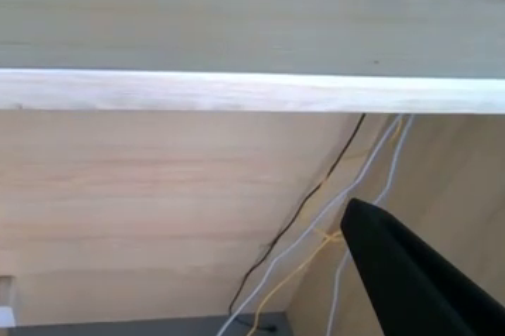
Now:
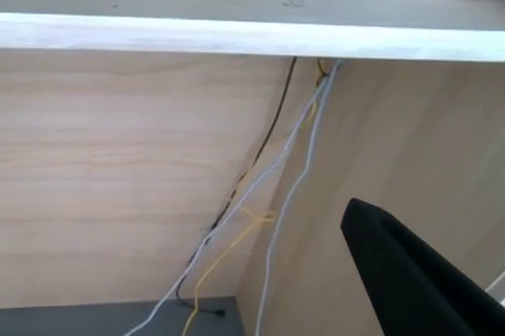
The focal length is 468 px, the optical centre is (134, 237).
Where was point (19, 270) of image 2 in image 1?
[70, 289]
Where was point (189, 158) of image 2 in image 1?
[259, 175]
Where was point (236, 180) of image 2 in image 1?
[304, 196]
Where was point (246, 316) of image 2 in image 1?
[299, 333]
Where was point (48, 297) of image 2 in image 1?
[97, 314]
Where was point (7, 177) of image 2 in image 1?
[70, 196]
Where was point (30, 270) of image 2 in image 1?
[82, 288]
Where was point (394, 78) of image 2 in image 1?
out of view
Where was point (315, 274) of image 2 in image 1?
hidden
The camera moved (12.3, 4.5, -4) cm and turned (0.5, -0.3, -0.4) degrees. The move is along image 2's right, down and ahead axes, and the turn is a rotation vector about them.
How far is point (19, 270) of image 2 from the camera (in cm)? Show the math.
Same point in image 1: (70, 289)
Lens distortion: small
Corrected for the turn = (70, 289) rotated by (-0.5, 0.3, 0.4) degrees = (72, 293)
Shift in x = 72 − 19 = 53 px
Pixels from centre = 72 − 134 = -62 px
Depth = (focal length × move right − pixels from centre × move ahead) ÷ shift = (468 × 12.3 − (-62) × (-4)) ÷ 53 = (5756.4 − 248) ÷ 53 = 5508.4 ÷ 53 = 103.9 cm
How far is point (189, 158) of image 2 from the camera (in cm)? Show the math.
Same point in image 1: (259, 175)
Lens distortion: small
Corrected for the turn = (259, 175) rotated by (-0.5, 0.3, 0.4) degrees = (262, 180)
Shift in x = 262 − 189 = 73 px
Pixels from centre = 262 − 134 = 128 px
Depth = (focal length × move right − pixels from centre × move ahead) ÷ shift = (468 × 12.3 − 128 × (-4)) ÷ 73 = (5756.4 − (-512)) ÷ 73 = 6268.4 ÷ 73 = 85.9 cm
